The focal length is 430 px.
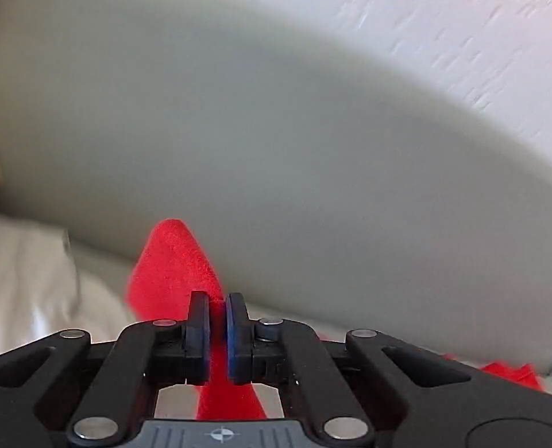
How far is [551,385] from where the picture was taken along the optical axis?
1.576 ft

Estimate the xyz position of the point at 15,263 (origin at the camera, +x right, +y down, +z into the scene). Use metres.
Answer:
(-0.180, 0.030, 0.257)

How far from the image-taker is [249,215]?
0.40 metres

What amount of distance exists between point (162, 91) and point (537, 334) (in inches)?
21.62

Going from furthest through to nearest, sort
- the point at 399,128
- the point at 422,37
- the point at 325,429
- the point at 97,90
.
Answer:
1. the point at 422,37
2. the point at 399,128
3. the point at 97,90
4. the point at 325,429

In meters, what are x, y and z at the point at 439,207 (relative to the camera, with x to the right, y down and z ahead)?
(0.175, -0.016, 0.431)

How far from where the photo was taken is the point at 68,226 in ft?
1.24

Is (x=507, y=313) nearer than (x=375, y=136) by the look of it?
No

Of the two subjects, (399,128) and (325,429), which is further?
(399,128)

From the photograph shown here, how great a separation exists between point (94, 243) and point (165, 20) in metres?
0.23

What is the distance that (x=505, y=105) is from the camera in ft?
1.67

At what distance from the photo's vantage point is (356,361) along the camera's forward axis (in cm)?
9.3

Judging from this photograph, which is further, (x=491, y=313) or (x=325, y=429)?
(x=491, y=313)

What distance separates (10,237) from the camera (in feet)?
0.92

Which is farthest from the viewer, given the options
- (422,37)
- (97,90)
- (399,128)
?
(422,37)

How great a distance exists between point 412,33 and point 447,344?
14.59 inches

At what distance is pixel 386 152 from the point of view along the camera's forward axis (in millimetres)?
414

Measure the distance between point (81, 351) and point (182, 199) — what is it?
315 mm

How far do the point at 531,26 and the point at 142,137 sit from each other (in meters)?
0.51

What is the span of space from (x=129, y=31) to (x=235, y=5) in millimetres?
125

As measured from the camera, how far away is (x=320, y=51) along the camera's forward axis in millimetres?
404

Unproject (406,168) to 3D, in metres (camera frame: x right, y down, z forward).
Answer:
(0.134, -0.054, 0.419)

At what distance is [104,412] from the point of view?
0.205 feet
